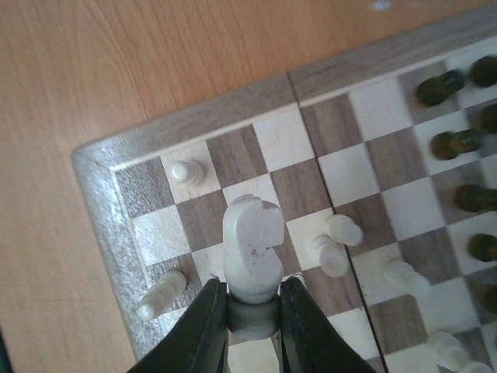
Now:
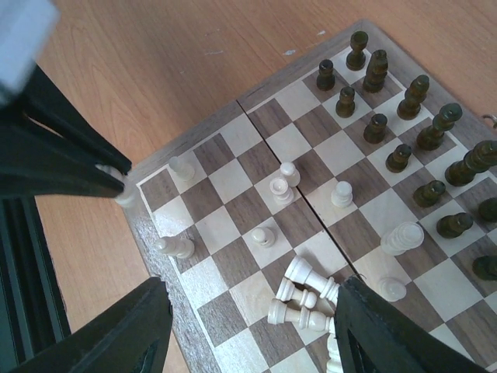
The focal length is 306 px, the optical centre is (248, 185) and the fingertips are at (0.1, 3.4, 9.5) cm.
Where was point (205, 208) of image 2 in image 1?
[210, 235]
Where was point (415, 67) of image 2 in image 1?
out of view
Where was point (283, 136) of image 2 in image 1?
[344, 160]
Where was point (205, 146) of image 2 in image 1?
[226, 140]
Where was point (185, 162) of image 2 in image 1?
[192, 157]
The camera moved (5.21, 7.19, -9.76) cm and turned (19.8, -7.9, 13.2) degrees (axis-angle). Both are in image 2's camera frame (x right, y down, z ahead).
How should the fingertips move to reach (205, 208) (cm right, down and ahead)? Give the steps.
Match in image 1: (210, 235)
Lens distortion: small
With the camera's turn undone = (210, 235) rotated by (-19.8, 7.9, -13.2) degrees = (278, 357)
Parallax in y = 357 - 208 = 149 px
Pixels from centre = 357 - 185 = 172 px
Depth = (focal length * move down - pixels from centre * move ahead) / parallax = (306 * 7.19 - 172 * (-9.76)) / 149 = (2200.14 - (-1678.72)) / 149 = 3878.86 / 149 = 26.0 cm
Right of the camera = (x - centre x) * depth / focal length = (205 - 248) * 26.0 / 306 = -3.7 cm
Down from the camera = (y - centre y) * depth / focal length = (208 - 185) * 26.0 / 306 = 2.0 cm
Offset = (right, down, depth) - fingertips = (-3.7, 2.0, 26.0) - (0.1, 3.4, 9.5) = (-3.8, -1.4, 16.5) cm
Between the fingers? no
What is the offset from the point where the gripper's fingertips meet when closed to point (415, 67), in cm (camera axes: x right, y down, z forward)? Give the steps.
Match in image 1: out of view, so can't triangulate
Estimated depth: about 25.5 cm
Right of the camera: about 14.1 cm
Down from the camera: about -10.0 cm
Offset = (right, down, depth) - fingertips = (14.1, -10.0, 25.5) - (0.1, 3.4, 9.5) = (14.0, -13.4, 16.0) cm
Between the fingers? no
